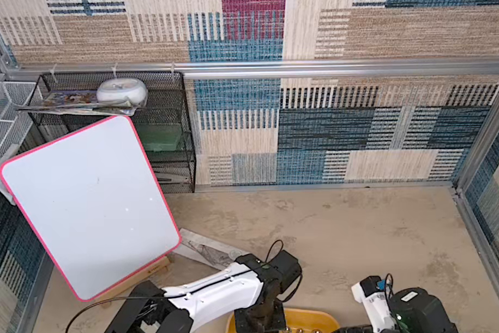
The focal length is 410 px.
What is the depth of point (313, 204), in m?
1.20
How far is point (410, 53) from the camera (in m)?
0.96
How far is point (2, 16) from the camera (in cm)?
86.6
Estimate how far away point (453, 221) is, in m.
1.15
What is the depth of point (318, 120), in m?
1.10
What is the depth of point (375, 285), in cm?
69.3
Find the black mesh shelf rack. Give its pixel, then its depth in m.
(64, 108), 0.807 m
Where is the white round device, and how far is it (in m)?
(132, 93), 0.895 m
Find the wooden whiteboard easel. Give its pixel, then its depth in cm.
(164, 263), 100.7 cm
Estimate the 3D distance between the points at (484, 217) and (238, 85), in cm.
77.7
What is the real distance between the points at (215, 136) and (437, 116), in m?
0.59
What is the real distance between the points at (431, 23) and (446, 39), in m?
0.06
